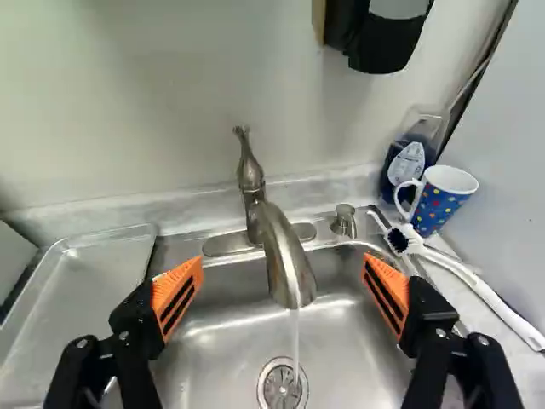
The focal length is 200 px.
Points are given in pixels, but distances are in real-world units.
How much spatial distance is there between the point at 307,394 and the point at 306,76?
2.087 feet

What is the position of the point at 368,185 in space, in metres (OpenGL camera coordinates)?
(0.222, 0.070, -0.518)

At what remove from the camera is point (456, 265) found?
0.380m

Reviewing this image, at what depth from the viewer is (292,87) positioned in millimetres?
356

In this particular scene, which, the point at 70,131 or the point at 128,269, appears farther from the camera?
the point at 128,269

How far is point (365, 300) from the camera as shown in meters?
0.519

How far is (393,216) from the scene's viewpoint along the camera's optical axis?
1.673 ft

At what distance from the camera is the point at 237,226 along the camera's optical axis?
0.497m

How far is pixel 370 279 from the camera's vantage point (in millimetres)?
166

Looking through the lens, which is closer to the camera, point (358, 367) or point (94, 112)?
point (94, 112)

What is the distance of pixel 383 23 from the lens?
0.239 m

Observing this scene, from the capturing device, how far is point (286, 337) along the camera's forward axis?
50.3 cm

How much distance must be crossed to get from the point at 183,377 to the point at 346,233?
0.486 m

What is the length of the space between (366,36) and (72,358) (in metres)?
0.385

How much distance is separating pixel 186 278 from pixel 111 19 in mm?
356

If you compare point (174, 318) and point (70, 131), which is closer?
point (174, 318)

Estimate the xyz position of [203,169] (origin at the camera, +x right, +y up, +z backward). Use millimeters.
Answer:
(-169, 94, -438)

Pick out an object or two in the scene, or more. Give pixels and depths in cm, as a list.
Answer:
- tray [77,298]: 37.3 cm
- spotted cup [438,202]: 37.6 cm
- bottle [409,161]: 41.8 cm
- white brush [480,290]: 35.2 cm
- sink [349,341]: 49.1 cm
- tap [286,256]: 20.9 cm
